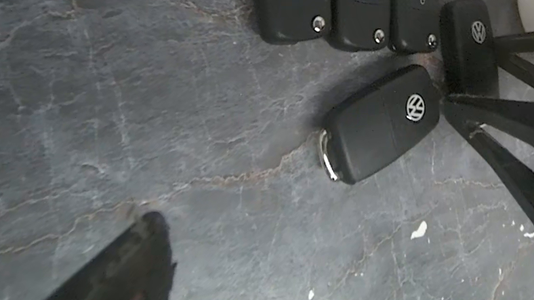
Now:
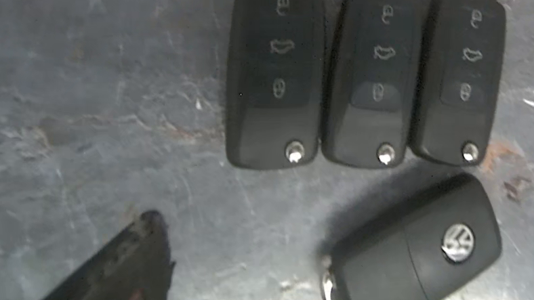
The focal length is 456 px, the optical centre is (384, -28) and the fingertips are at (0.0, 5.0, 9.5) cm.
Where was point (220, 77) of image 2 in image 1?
out of view
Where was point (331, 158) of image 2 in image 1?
[333, 40]
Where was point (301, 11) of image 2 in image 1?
out of view
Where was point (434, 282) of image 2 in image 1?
[399, 135]
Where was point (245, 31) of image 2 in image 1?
out of view
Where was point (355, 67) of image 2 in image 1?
out of view
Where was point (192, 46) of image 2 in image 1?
out of view
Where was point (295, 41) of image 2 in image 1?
out of view
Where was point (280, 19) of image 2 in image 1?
out of view
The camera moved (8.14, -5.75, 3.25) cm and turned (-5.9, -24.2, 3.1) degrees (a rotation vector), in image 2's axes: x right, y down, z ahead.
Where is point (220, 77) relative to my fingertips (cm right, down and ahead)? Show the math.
In image 1: out of view, so can't triangulate
Depth by eye ~ 16.9 cm
Right of the camera ~ -6.1 cm
Down from the camera ~ 3.6 cm
From the fingertips = (right, down, depth) - fingertips = (-6.1, 3.6, 16.9) - (0.0, 5.0, 9.5) = (-6.1, -1.4, 7.4) cm
Between the fingers? no
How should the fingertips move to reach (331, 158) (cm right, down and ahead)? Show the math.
In image 1: (333, 40)
Lens distortion: small
Without the rotation = (333, 40) rotated by (5.9, 24.2, -3.1) degrees = (533, -9)
Disparity in x = 533 - 331 = 202 px
Pixels from centre = 533 - 384 = 149 px
Depth = (focal length * move right - pixels from centre * move ahead) / disparity = (456 * 8.14 - 149 * 3.25) / 202 = (3711.84 - 484.25) / 202 = 3227.59 / 202 = 16.0 cm
Right of the camera ~ -1.9 cm
Down from the camera ~ 6.1 cm
From the fingertips = (right, down, depth) - fingertips = (-1.9, 6.1, 16.0) - (0.0, 5.0, 9.5) = (-1.9, 1.1, 6.5) cm
Between the fingers? no
